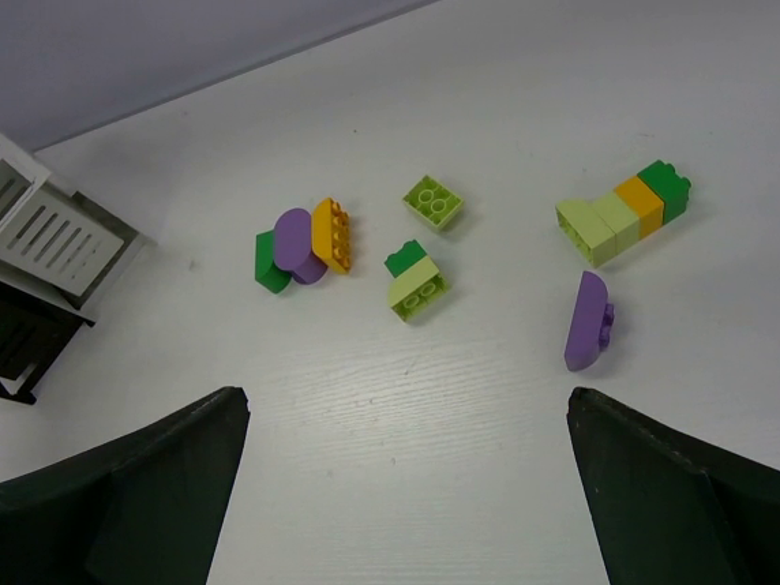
In image coordinates where y increases downward, which object has the smaller y value: the purple lego near (595, 312) or the lime-green brick near (580, 222)?
the lime-green brick
Turn the image upside down: which of the purple lego near (595, 312) or the lime-green brick near (580, 222) would now appear lower?
the lime-green brick
